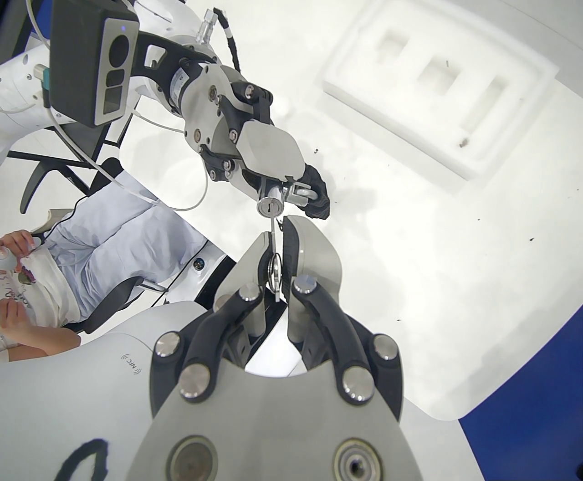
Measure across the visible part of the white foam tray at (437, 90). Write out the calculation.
Physical size ≈ 21.9 cm
Edges: (401, 137), (477, 16)
Size in pixels = √((477 − 401)² + (137 − 16)²) = 143 px
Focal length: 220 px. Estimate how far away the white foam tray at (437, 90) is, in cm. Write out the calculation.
Distance = focal length × physical size ÷ size in pixels = 220 × 21.9 ÷ 143 = 33.7 cm
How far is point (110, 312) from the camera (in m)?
0.604
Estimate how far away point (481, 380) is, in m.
0.365
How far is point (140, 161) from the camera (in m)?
0.539
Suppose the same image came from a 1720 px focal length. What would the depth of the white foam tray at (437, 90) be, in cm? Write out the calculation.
Distance = focal length × physical size ÷ size in pixels = 1720 × 21.9 ÷ 143 = 263.4 cm
